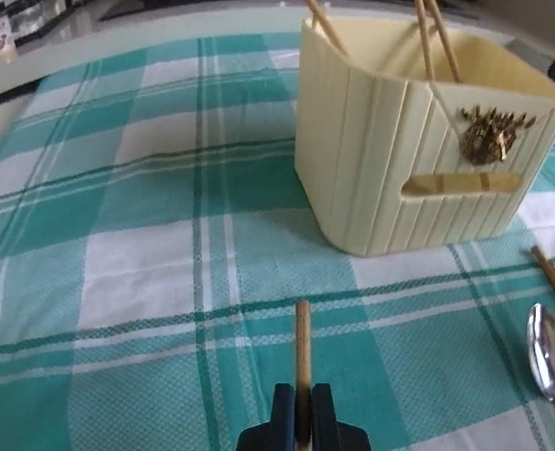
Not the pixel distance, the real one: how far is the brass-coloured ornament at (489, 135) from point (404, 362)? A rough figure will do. roughly 14 centimeters
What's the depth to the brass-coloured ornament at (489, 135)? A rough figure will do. roughly 18 centimeters
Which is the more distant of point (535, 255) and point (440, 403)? point (535, 255)
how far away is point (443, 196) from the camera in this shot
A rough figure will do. roughly 22 centimeters
